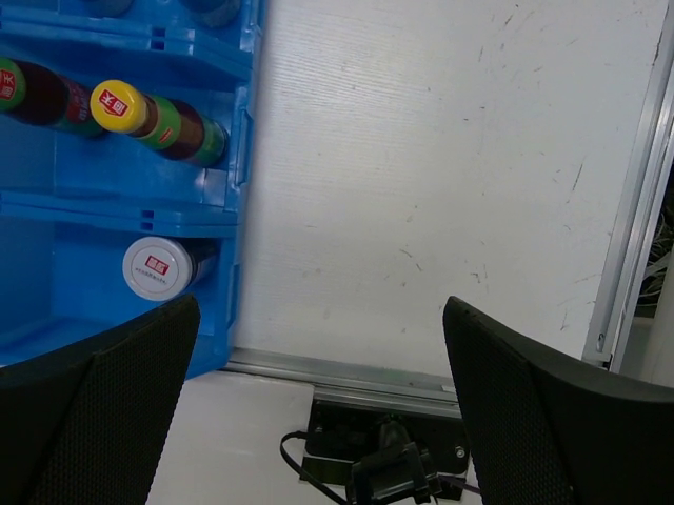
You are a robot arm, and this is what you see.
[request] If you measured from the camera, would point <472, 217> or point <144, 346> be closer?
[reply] That would be point <144, 346>.
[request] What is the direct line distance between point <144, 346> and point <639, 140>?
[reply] It's about 54.7 cm.
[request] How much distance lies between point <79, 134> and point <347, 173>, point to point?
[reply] Somewhere around 28.1 cm.
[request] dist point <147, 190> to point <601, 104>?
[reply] Around 51.4 cm, point to point.
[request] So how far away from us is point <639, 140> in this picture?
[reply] Estimated at 45.8 cm.
